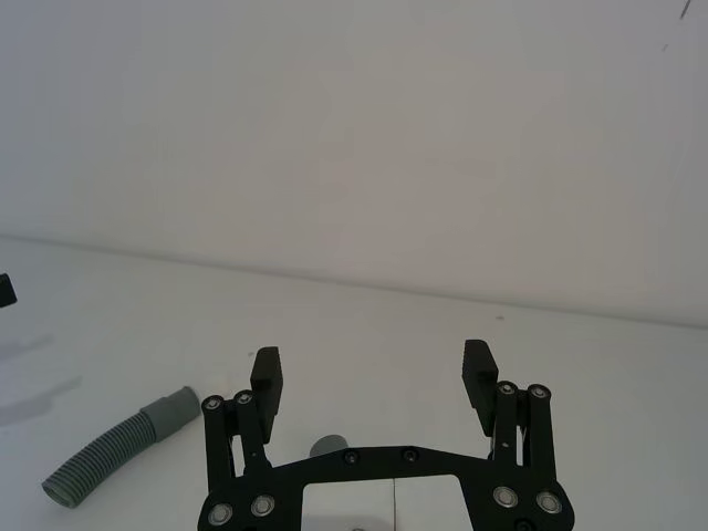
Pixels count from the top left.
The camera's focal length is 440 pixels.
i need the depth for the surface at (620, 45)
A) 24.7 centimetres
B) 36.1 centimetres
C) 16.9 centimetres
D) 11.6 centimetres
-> B
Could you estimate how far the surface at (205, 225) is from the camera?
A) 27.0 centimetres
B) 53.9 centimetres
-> B
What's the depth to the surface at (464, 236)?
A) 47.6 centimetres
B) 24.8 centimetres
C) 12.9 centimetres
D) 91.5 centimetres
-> A
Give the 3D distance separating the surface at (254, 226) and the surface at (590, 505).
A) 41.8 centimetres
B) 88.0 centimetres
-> A
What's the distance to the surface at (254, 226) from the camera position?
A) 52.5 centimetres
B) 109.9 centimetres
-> A
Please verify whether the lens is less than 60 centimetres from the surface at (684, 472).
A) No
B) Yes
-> B
